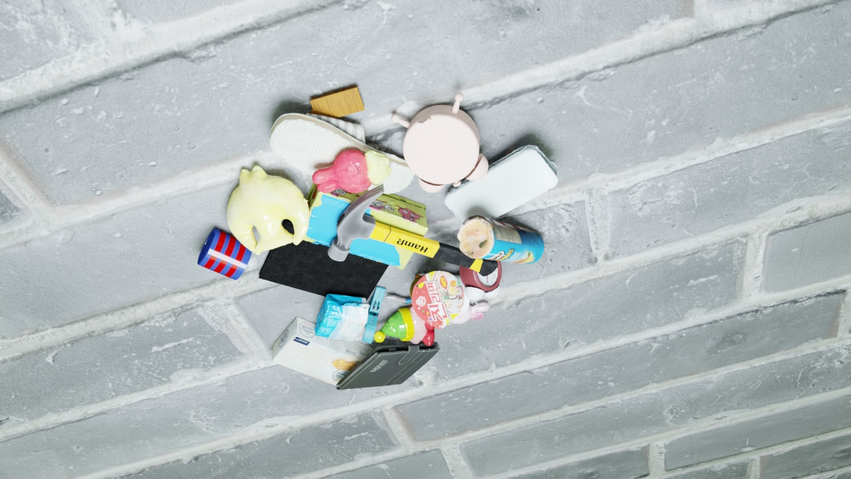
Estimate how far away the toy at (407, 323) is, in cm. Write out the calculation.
Endpoints: (373, 335), (434, 335)
True span ≈ 13.2 cm
Span in the image = 434 − 373 = 61 px
Focal length ≈ 610 px
Depth = focal length × true span ÷ span in the image = 610 × 13.2 ÷ 61 = 132.0 cm
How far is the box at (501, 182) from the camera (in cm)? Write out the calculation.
Endpoints: (455, 216), (551, 160)
True span ≈ 20.3 cm
Span in the image = √((551 − 455)² + (216 − 160)²) = 111 px
Depth = focal length × true span ÷ span in the image = 610 × 20.3 ÷ 111 = 111.6 cm
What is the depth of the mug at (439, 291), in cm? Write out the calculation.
Endpoints: (411, 291), (464, 291)
True span ≈ 11.2 cm
Span in the image = 464 − 411 = 53 px
Depth = focal length × true span ÷ span in the image = 610 × 11.2 ÷ 53 = 128.9 cm
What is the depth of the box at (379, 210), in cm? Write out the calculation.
Endpoints: (307, 198), (426, 233)
True span ≈ 23.2 cm
Span in the image = √((426 − 307)² + (233 − 198)²) = 124 px
Depth = focal length × true span ÷ span in the image = 610 × 23.2 ÷ 124 = 114.1 cm
